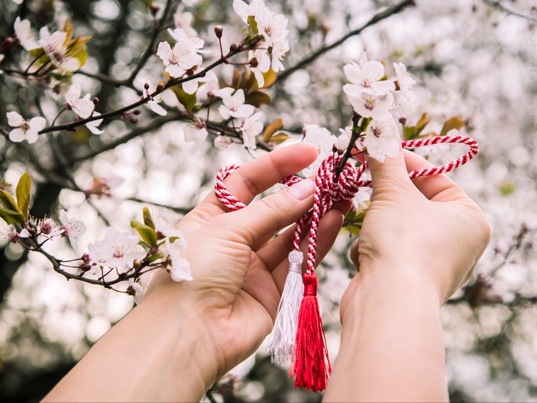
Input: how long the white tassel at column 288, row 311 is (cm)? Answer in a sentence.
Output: In the real world, the longest dimension of the white tassel at column 288, row 311 is about 6.6 cm.
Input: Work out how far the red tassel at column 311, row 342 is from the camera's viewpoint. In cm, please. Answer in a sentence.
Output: The estimated depth of the red tassel at column 311, row 342 from the camera is 30.7 cm.
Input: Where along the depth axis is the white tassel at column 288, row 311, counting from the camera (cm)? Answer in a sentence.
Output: In this image, the depth of the white tassel at column 288, row 311 is roughly 32.3 cm.
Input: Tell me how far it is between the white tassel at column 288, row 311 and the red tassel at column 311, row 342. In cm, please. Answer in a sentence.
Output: Measured in 3D, the distance from the white tassel at column 288, row 311 to the red tassel at column 311, row 342 is 2.5 cm.
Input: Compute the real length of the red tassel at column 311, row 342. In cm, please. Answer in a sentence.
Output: The object referred to as the red tassel at column 311, row 342 is roughly 6.5 cm long.
